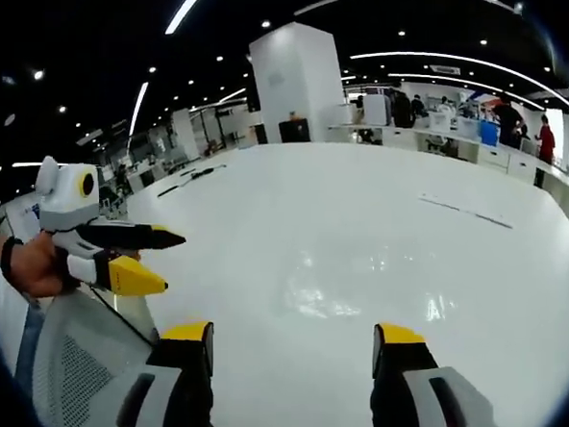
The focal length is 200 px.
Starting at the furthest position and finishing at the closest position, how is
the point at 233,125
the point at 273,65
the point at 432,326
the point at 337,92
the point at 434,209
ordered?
1. the point at 233,125
2. the point at 337,92
3. the point at 273,65
4. the point at 434,209
5. the point at 432,326

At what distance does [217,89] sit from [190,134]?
1561 millimetres

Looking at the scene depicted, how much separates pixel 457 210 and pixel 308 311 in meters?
0.426

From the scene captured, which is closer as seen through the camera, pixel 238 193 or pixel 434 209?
pixel 434 209

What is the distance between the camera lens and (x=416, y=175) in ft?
1.897

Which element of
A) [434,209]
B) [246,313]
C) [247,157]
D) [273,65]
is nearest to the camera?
[246,313]

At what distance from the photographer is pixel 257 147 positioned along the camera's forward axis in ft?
5.240

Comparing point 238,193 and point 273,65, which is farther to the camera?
point 273,65

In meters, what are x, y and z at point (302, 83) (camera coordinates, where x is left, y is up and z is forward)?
(-0.218, 1.746, 2.306)

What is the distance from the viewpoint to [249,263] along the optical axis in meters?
0.336

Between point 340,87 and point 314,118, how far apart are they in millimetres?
987

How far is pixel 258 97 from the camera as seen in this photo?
282.6 centimetres

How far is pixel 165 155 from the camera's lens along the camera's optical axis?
16.819 ft

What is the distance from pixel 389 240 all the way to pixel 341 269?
0.368ft

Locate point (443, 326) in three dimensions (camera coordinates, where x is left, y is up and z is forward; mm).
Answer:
(-188, -131, 157)

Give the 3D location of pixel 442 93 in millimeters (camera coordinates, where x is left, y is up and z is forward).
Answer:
(-4923, 3948, 4126)

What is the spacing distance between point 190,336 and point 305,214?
39.2cm

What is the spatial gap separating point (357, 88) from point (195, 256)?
20.922ft

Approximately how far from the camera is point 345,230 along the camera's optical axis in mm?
376

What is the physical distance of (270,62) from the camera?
94.15 inches

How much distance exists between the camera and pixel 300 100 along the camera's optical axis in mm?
2461

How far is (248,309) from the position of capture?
25.0 cm

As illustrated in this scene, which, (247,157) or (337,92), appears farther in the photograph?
(337,92)
